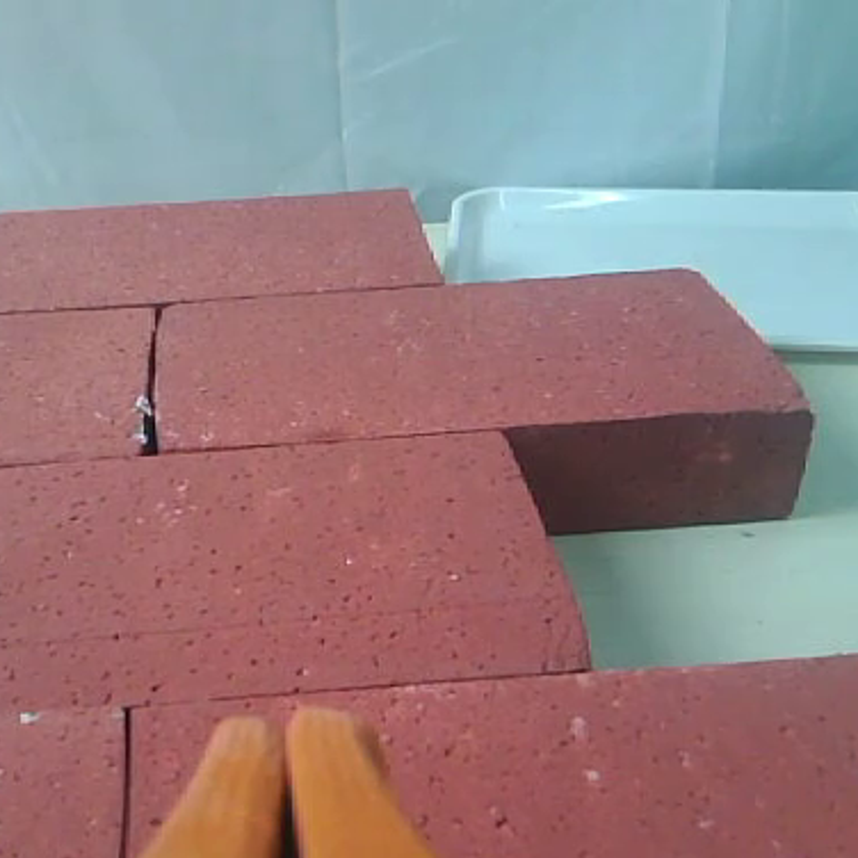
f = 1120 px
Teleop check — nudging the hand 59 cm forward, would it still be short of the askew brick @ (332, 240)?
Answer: No
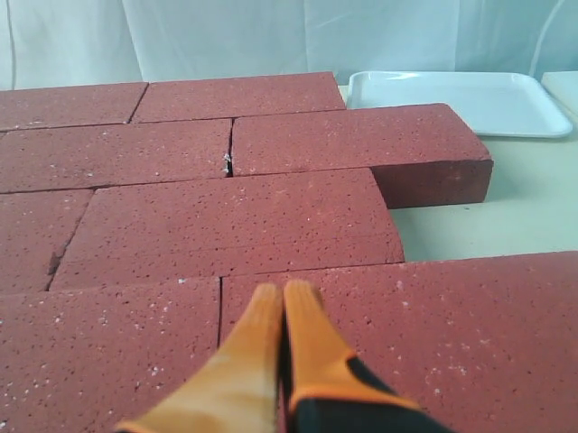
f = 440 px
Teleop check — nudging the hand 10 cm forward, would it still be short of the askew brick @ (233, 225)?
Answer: Yes
